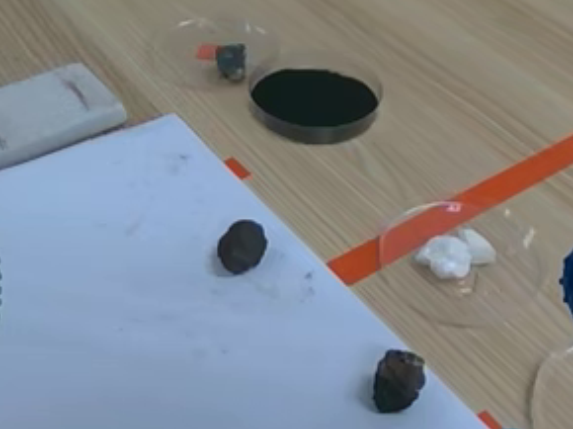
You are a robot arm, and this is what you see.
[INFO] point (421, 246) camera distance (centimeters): 43.1
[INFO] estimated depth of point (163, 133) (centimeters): 49.5
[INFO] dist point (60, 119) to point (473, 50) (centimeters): 30.1
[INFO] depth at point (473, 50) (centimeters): 57.9
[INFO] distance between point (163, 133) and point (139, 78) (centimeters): 6.5
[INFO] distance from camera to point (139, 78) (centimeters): 53.8
